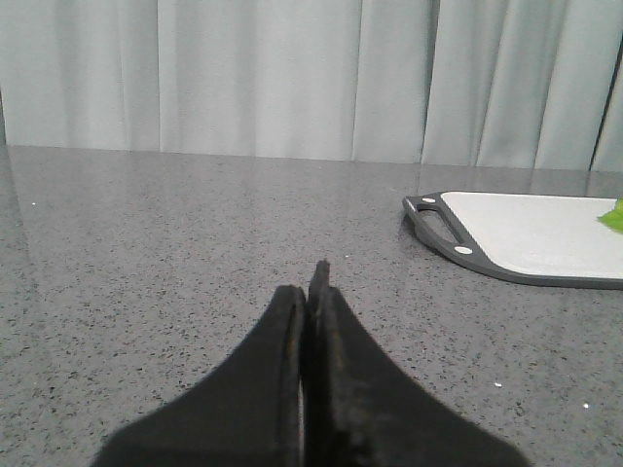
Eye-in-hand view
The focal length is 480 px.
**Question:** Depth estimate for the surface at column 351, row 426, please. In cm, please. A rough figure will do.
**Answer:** about 6 cm

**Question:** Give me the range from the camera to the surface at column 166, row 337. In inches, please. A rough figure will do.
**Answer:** about 12 in

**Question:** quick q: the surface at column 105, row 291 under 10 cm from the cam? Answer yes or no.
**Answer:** no

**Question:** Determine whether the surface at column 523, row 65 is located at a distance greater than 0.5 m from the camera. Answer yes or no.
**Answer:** yes

